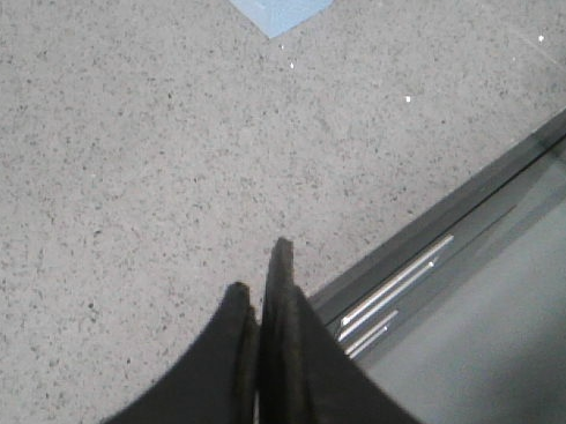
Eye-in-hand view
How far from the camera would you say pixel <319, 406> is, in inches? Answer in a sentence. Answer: From the viewpoint of this photo, pixel <319, 406> is 2.9 in away.
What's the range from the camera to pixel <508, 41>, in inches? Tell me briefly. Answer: The image puts pixel <508, 41> at a depth of 16.0 in.
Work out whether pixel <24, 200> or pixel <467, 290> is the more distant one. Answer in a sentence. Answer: Between pixel <467, 290> and pixel <24, 200>, the one that lies farther from the camera is pixel <467, 290>.
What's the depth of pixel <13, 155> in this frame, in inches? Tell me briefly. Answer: Looking through the camera, pixel <13, 155> is about 13.1 in away.
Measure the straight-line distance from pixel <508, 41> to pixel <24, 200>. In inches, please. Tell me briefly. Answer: From pixel <508, 41> to pixel <24, 200> it is 13.3 in.
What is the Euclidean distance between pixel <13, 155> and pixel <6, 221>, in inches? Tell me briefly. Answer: Straight-line distance, pixel <13, 155> to pixel <6, 221>: 1.7 in.
